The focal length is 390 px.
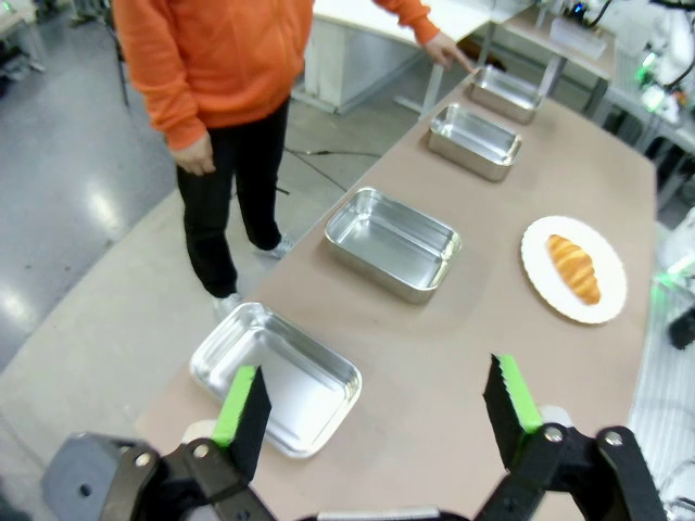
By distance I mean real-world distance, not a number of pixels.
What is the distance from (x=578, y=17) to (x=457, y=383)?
2.193 meters

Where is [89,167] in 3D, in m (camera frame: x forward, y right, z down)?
(1.902, -1.501, -0.575)

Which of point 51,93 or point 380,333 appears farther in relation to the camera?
point 51,93

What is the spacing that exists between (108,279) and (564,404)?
1744mm

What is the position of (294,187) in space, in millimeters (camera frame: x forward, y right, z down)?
(1892, -257, -388)

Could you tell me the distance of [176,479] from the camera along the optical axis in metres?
0.084

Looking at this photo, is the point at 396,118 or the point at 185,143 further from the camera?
the point at 396,118

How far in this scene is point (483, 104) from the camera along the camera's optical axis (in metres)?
0.875

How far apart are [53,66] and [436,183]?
393.1cm

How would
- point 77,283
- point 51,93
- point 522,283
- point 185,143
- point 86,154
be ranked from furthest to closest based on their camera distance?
point 51,93
point 86,154
point 77,283
point 185,143
point 522,283

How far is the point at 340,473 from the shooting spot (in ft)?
1.394

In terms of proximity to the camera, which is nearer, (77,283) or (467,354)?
(467,354)

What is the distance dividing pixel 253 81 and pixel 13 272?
1.730m

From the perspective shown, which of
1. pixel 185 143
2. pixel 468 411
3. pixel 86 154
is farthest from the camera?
pixel 86 154

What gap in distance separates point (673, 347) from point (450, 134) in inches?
29.41

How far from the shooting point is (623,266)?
63.8 centimetres

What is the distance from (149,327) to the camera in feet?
4.727

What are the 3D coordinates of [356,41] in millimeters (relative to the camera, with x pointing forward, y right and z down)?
(1924, 52, -1235)

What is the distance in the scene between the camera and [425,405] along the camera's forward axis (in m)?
0.480

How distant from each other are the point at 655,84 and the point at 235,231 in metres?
2.137

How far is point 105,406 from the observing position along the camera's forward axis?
124.7 cm

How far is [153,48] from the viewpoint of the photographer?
1.705 feet

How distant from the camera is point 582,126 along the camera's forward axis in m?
0.901
